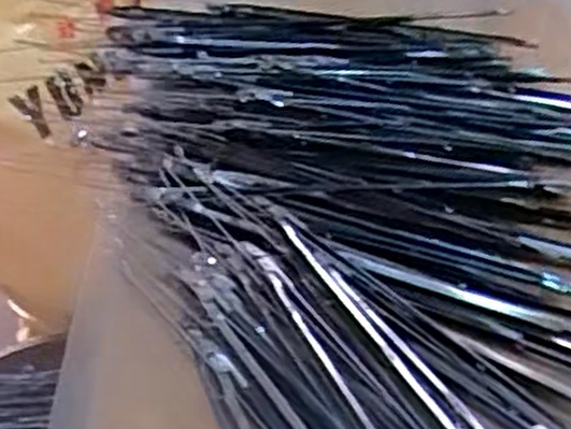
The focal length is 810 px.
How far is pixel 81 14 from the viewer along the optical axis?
0.788m

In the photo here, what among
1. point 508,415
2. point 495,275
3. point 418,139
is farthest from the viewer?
point 418,139

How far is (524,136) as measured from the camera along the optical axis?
40.6 cm

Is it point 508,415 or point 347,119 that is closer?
point 508,415

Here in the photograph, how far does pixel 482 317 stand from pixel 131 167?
18.3 centimetres

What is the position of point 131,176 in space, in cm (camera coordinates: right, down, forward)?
(-7.3, -1.7, 39.8)

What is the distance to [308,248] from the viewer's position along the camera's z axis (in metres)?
0.343

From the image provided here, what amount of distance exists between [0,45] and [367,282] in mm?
552

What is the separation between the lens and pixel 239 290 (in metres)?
0.329

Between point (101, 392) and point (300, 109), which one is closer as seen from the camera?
point (101, 392)

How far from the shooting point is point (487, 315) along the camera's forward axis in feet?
1.075

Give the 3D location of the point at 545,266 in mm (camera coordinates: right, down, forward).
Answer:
(114, 22, 346)

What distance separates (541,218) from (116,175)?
0.667 ft

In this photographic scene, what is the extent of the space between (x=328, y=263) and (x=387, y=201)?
0.052 metres

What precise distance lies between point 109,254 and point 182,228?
0.034m

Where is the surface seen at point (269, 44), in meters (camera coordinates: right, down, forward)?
(-0.008, -0.093, 0.456)

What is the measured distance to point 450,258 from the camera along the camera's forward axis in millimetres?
350

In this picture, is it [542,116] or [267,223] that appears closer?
[267,223]

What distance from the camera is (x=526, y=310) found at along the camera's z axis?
33.0 centimetres

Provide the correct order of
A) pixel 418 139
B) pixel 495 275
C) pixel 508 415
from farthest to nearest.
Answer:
pixel 418 139 > pixel 495 275 > pixel 508 415

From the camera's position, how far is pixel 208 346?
1.048 ft

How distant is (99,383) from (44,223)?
54.3 cm

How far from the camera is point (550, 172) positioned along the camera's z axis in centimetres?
39.4
